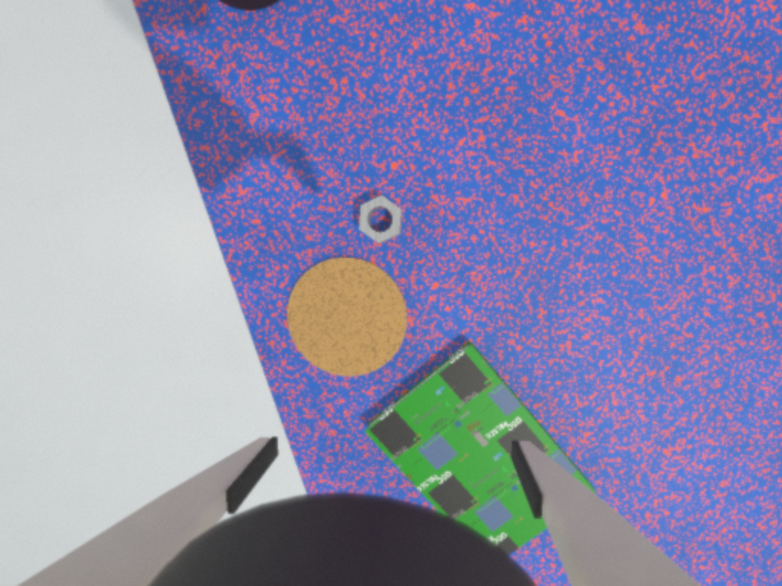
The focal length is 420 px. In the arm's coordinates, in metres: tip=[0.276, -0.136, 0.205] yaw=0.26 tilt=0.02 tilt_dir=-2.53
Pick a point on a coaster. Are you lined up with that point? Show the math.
Coaster: at (347, 316)
Going straight down, the gripper lands at: (422, 318)
Offset right in the picture: about -0.065 m
Offset up in the picture: about 0.002 m
Picture right, in the arm's axes = (cos(yaw), sin(yaw)) = (cos(0.26), sin(0.26)) = (0.966, 0.257)
Picture up, in the arm's axes = (-sin(yaw), cos(yaw)) = (-0.257, 0.966)
Move = offset right * picture right + offset up * picture up = -0.065 * (0.966, 0.257) + 0.002 * (-0.257, 0.966) = (-0.063, -0.015) m
Goal = tip + move = (0.276, -0.136) + (-0.063, -0.015) = (0.213, -0.151) m
Distance to move = sqrt((-0.063)^2 + (-0.015)^2) = 0.065 m
Lined up (within 0.02 m)? 0.065 >= 0.02, so no
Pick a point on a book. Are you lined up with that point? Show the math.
Book: at (468, 446)
Going straight down, the gripper lands at: (422, 318)
Offset right in the picture: about 0.041 m
Offset up in the picture: about -0.109 m
Picture right, in the arm's axes = (cos(yaw), sin(yaw)) = (cos(0.26), sin(0.26)) = (0.966, 0.257)
Picture up, in the arm's axes = (-sin(yaw), cos(yaw)) = (-0.257, 0.966)
Move = offset right * picture right + offset up * picture up = 0.041 * (0.966, 0.257) + (-0.109) * (-0.257, 0.966) = (0.068, -0.095) m
Goal = tip + move = (0.276, -0.136) + (0.068, -0.095) = (0.344, -0.231) m
Distance to move = sqrt(0.068^2 + (-0.095)^2) = 0.117 m
Lined up (within 0.02 m)? 0.117 >= 0.02, so no
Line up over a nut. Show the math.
Nut: at (368, 214)
Going straight down, the gripper lands at: (422, 318)
Offset right in the picture: about -0.043 m
Offset up in the picture: about 0.086 m
Picture right, in the arm's axes = (cos(yaw), sin(yaw)) = (cos(0.26), sin(0.26)) = (0.966, 0.257)
Picture up, in the arm's axes = (-sin(yaw), cos(yaw)) = (-0.257, 0.966)
Move = offset right * picture right + offset up * picture up = -0.043 * (0.966, 0.257) + 0.086 * (-0.257, 0.966) = (-0.064, 0.072) m
Goal = tip + move = (0.276, -0.136) + (-0.064, 0.072) = (0.212, -0.064) m
Distance to move = sqrt((-0.064)^2 + 0.072^2) = 0.096 m
Lined up before moving (within 0.02 m)? 0.096 >= 0.02, so no
